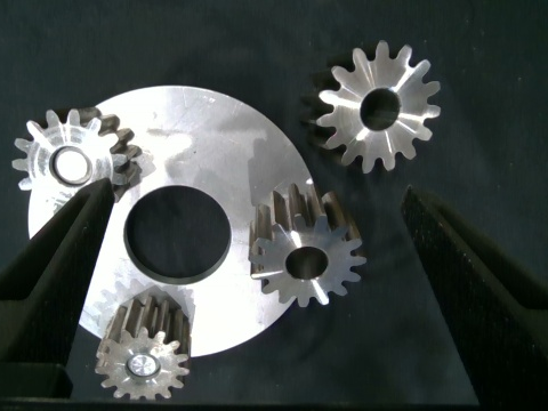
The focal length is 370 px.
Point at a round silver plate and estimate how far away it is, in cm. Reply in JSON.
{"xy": [204, 137], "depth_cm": 16.4}
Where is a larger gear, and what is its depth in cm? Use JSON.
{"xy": [378, 105], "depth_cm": 15.3}
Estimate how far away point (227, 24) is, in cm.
15.7
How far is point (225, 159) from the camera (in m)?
0.17
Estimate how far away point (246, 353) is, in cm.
20.7
